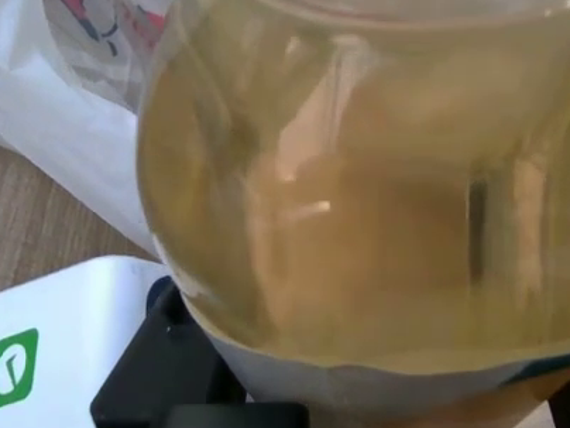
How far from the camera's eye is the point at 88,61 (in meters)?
0.25

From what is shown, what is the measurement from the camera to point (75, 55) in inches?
9.66

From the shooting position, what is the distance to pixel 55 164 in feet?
0.50

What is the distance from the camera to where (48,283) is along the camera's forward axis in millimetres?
148

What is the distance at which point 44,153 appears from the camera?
0.15 metres

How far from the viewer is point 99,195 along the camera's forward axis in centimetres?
16.1

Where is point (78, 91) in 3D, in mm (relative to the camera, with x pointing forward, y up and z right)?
(144, 37, -61)

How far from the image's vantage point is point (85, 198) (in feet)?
0.55

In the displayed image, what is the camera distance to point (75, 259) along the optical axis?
20.0cm

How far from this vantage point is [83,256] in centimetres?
20.4
